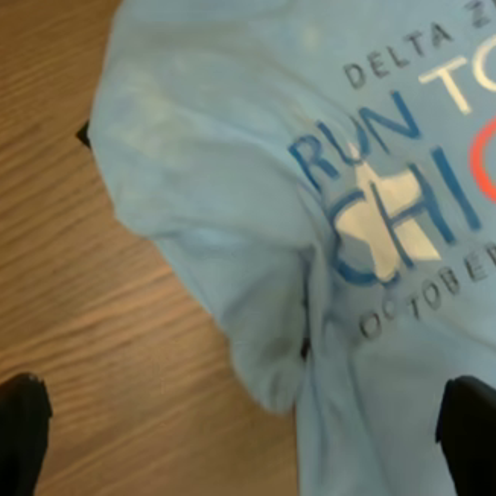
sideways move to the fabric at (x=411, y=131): 4.0 inches to the right
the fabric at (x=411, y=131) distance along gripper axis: 8.8 inches
